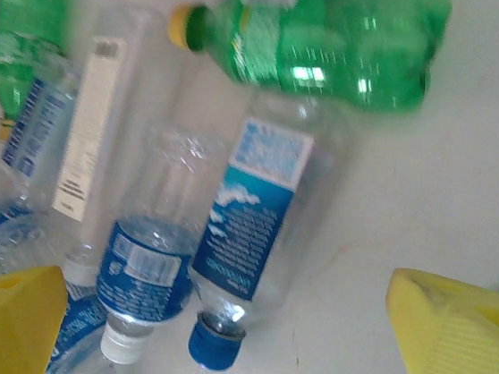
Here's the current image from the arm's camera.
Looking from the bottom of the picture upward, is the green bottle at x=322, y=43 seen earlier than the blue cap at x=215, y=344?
No
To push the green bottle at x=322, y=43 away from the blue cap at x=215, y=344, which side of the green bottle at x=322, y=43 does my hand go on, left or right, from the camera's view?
Left
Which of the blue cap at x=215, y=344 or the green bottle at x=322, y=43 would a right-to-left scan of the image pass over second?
The blue cap
